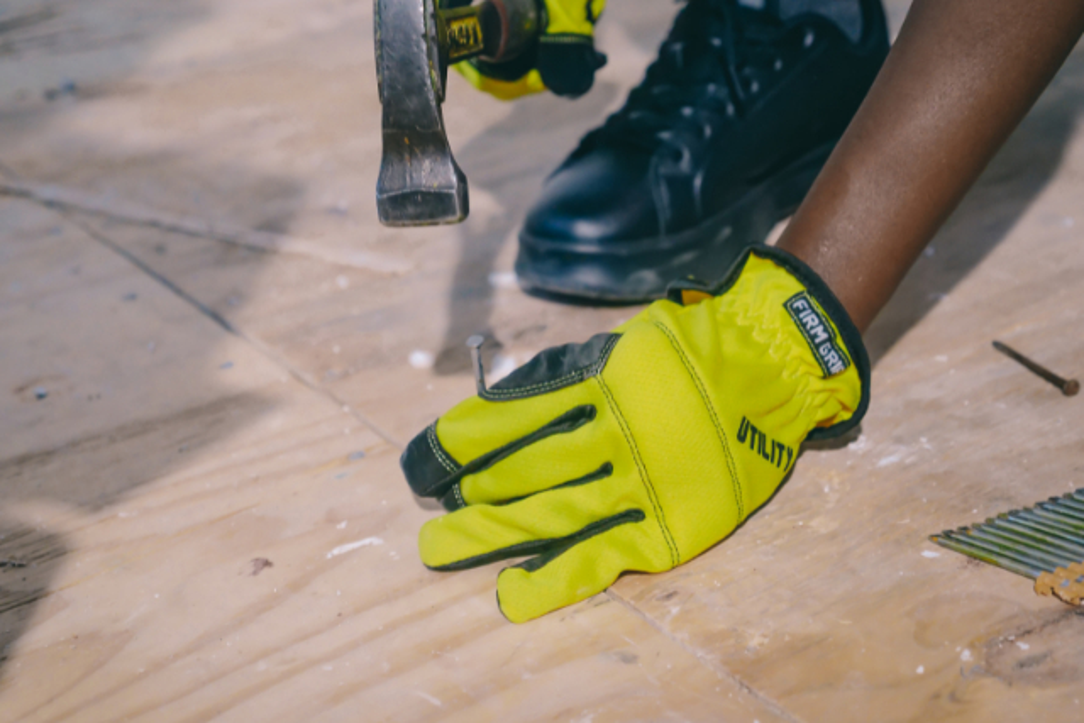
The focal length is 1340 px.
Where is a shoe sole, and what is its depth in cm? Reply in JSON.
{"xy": [664, 254], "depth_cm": 80.7}
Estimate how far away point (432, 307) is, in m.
0.83
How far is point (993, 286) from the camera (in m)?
0.79
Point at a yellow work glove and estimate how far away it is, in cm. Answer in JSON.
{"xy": [639, 437], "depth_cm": 59.4}
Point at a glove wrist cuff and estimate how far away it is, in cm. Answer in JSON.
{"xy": [818, 298], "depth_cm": 62.8}
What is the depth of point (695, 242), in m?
0.82
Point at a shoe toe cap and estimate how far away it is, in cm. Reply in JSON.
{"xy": [597, 200], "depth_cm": 80.0}
